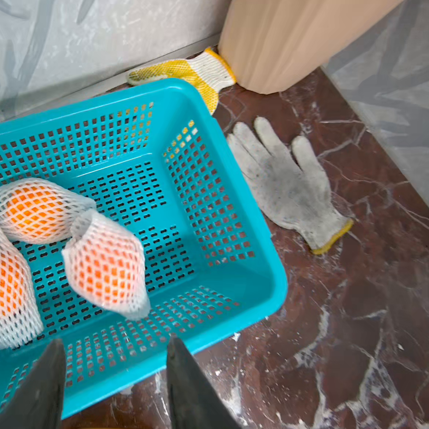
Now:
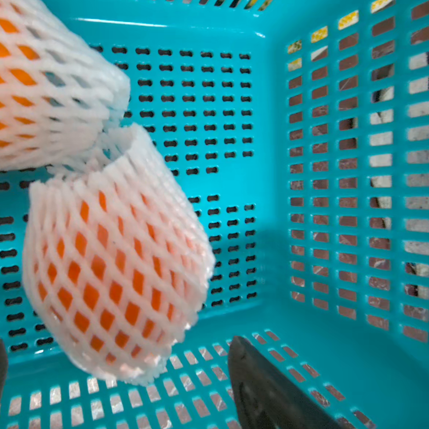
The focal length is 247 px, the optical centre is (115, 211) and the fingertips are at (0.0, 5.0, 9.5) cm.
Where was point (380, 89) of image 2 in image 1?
[203, 154]
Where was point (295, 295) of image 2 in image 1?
[209, 264]
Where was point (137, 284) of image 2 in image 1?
[113, 272]
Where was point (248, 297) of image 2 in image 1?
[189, 273]
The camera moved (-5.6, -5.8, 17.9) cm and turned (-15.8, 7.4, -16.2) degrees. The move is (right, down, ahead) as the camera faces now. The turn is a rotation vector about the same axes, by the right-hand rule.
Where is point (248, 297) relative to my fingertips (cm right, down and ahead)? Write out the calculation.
Same point in image 1: (189, 273)
Lens distortion: small
Corrected for the turn = (189, 273) rotated by (15.8, -7.4, 16.2) degrees = (144, 216)
Disparity in x = 144 - 248 = -104 px
Pixels from centre = 144 - 115 = 29 px
Depth = (focal length × move right - pixels from centre × move ahead) / disparity = (247 × (-5.6) - 29 × 17.9) / (-104) = (-1383.2 - 519.1) / (-104) = -1902.3 / (-104) = 18.3 cm
Right of the camera ≈ 9.9 cm
Down from the camera ≈ 6.0 cm
From the fingertips = (right, down, depth) - fingertips = (9.9, 6.0, 18.3) - (0.0, 5.0, 9.5) = (9.9, 1.0, 8.8) cm
Between the fingers? no
